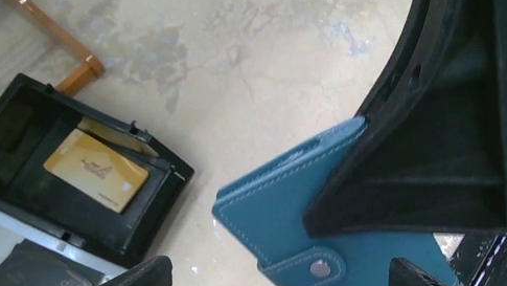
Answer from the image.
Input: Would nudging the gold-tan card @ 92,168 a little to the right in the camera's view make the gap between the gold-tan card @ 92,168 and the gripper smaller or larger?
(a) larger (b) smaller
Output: (b) smaller
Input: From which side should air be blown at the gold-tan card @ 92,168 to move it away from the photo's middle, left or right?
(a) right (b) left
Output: (a) right
